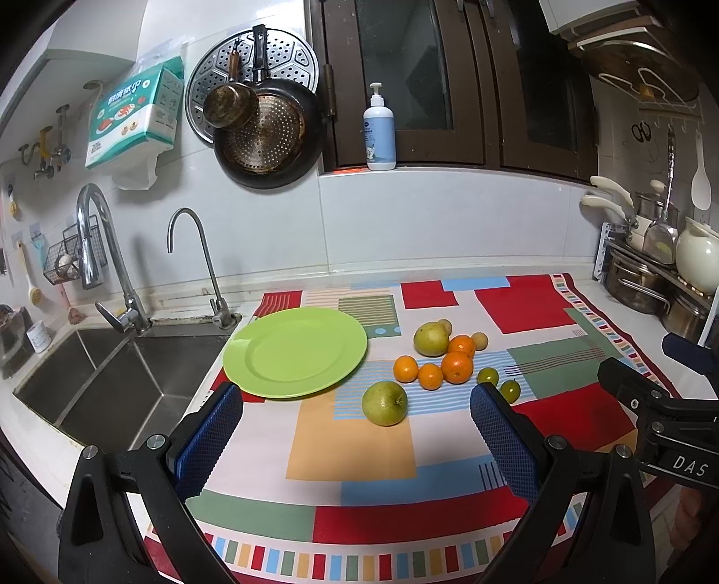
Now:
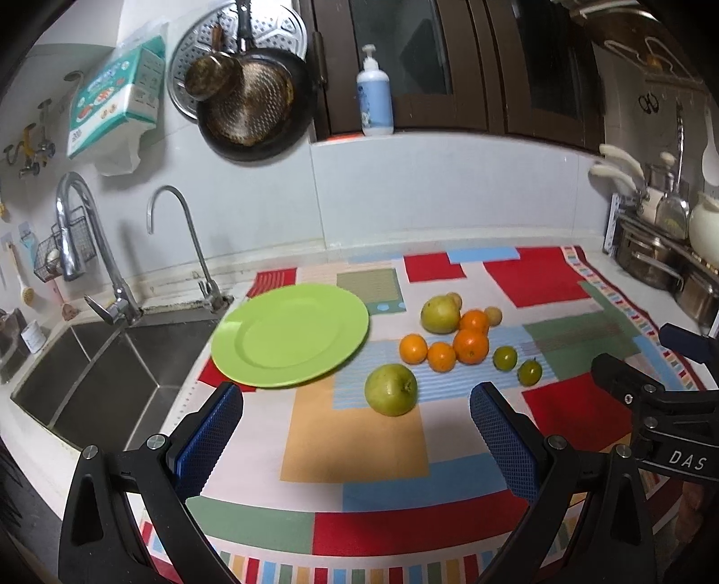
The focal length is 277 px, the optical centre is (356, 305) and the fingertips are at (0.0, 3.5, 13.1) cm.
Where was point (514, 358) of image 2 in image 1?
[496, 379]
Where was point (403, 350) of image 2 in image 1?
[397, 369]
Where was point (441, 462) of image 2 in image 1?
[427, 465]
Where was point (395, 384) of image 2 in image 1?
[388, 398]
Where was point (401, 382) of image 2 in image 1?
[393, 396]
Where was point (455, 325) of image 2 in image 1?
[444, 349]
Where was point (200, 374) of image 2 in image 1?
[212, 384]
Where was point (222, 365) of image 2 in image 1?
[234, 378]
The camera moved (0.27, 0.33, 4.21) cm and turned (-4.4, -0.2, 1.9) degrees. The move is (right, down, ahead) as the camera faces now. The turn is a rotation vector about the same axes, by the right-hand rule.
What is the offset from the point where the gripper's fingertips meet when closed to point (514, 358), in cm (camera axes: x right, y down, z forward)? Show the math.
Match in image 1: (496, 379)
Lens distortion: too large to triangulate
Estimated depth ≈ 26.6 cm
Right of the camera ≈ 17.6 cm
Down from the camera ≈ 5.9 cm
From the fingertips = (right, down, depth) - fingertips = (17.6, 5.9, 26.6) - (0.0, 3.5, 13.1) = (17.6, 2.4, 13.5) cm
If I closed now, would that point be between the fingertips? no
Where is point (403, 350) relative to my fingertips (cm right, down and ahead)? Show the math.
Match in image 1: (397, 369)
Lens distortion: small
Without the rotation = (397, 369) rotated by (4.4, 0.2, -1.9) degrees = (399, 346)
Disparity in x = 399 - 403 = -4 px, too small to triangulate
Estimated depth ≈ 30.0 cm
Right of the camera ≈ 5.3 cm
Down from the camera ≈ 5.0 cm
From the fingertips = (right, down, depth) - fingertips = (5.3, 5.0, 30.0) - (0.0, 3.5, 13.1) = (5.3, 1.5, 16.9) cm
If I closed now, would that point be between the fingertips? no
